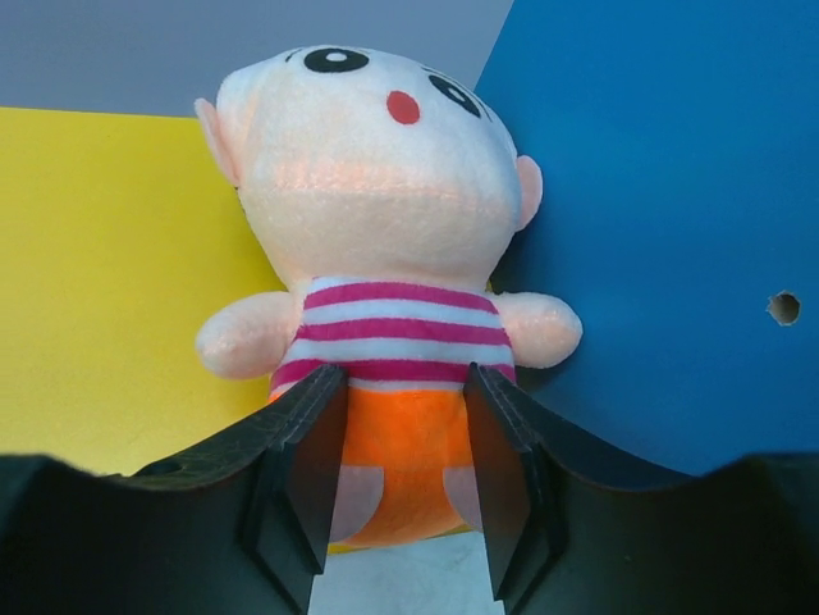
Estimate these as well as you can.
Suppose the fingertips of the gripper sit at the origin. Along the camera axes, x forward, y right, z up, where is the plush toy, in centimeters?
(-0.6, -0.2, 5.1)
